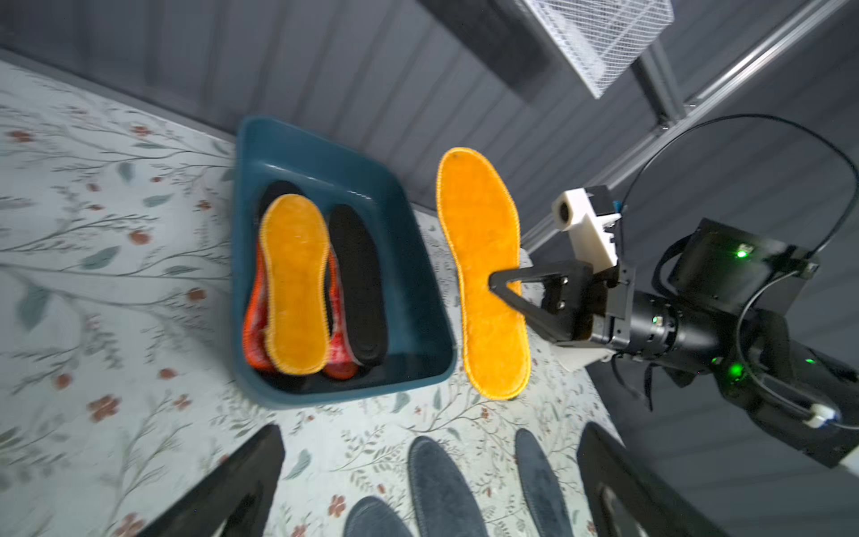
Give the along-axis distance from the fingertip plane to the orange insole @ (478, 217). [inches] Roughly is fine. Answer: 9 in
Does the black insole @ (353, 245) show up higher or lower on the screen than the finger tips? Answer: higher
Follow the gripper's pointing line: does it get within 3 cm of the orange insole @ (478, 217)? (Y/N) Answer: N
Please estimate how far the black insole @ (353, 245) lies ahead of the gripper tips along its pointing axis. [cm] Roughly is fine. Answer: 33 cm
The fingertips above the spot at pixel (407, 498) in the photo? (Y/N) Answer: Y
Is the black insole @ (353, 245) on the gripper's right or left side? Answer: left
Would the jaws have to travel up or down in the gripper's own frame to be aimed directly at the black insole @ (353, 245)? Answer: down
